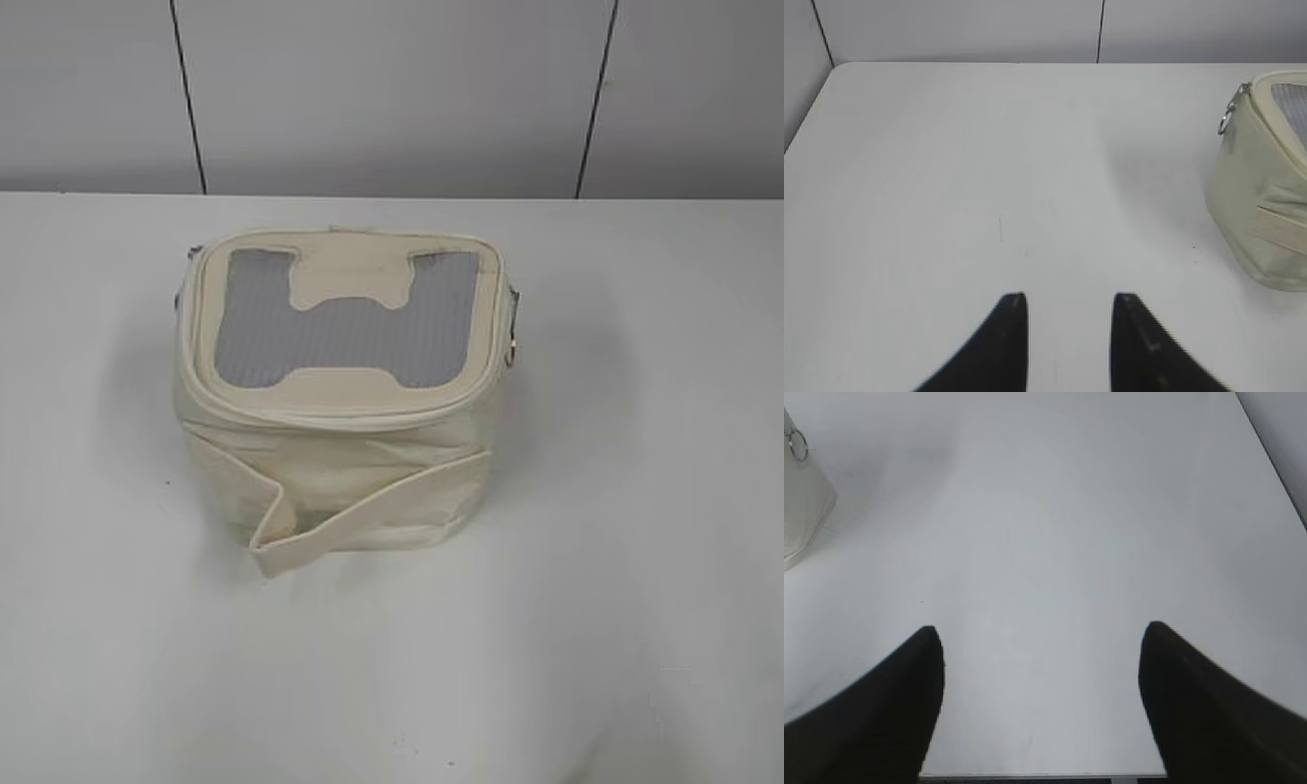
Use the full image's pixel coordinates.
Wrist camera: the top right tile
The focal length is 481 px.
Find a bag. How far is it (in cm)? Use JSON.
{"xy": [1290, 192], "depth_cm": 31.3}
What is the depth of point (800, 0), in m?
0.544
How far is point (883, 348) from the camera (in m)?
0.338
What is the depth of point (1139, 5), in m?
0.617
